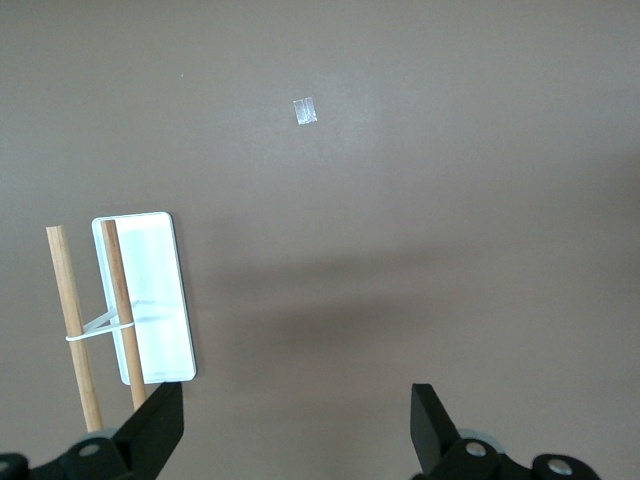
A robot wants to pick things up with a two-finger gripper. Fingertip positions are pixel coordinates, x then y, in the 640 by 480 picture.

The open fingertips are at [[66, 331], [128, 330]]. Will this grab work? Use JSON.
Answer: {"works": true}

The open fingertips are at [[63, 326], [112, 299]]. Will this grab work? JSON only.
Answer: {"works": true}

